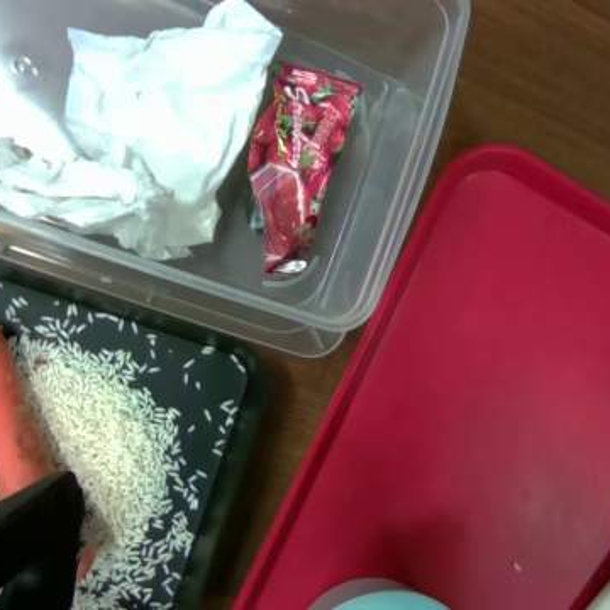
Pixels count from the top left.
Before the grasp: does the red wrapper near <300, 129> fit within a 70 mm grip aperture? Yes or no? Yes
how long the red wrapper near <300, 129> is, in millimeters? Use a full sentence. Based on the photo, the length of the red wrapper near <300, 129> is estimated at 111 mm.
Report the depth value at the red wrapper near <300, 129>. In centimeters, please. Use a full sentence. The estimated depth of the red wrapper near <300, 129> from the camera is 32.5 cm.
